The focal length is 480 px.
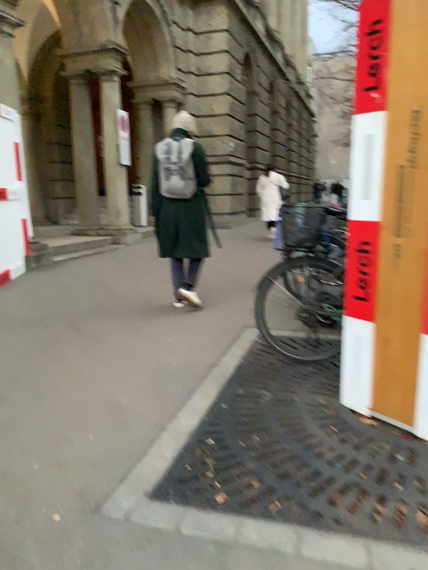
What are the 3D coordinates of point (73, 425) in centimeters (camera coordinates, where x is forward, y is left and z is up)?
(237, 70, -70)

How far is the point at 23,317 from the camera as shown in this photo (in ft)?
13.9

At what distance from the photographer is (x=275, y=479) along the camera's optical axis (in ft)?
6.41

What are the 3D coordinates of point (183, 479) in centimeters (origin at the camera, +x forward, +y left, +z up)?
(195, 12, -79)

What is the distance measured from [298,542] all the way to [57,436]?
4.04 ft

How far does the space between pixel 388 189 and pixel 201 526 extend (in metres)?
1.63

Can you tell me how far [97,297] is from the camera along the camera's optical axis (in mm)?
4860

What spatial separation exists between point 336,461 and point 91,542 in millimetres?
1065

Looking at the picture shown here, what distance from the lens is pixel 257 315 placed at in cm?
317

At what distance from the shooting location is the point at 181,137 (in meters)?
4.26

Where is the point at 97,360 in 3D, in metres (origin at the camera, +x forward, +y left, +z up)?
(3.25, 0.79, -0.51)

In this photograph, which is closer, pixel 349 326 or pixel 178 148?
pixel 349 326

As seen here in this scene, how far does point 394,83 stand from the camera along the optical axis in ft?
6.94

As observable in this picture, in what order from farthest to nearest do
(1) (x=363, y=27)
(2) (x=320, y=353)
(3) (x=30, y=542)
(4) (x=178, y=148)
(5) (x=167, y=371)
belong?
(4) (x=178, y=148)
(2) (x=320, y=353)
(5) (x=167, y=371)
(1) (x=363, y=27)
(3) (x=30, y=542)

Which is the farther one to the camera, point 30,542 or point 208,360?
point 208,360

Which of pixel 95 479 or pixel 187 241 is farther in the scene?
pixel 187 241

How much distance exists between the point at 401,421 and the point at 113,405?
1476mm

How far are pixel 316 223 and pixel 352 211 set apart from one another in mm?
656

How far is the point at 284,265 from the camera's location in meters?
3.19

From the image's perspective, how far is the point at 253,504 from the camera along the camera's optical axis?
5.86 ft

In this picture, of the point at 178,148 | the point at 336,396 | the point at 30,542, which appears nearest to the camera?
the point at 30,542

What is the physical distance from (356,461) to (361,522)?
0.43 meters

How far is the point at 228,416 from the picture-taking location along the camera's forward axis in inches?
97.5
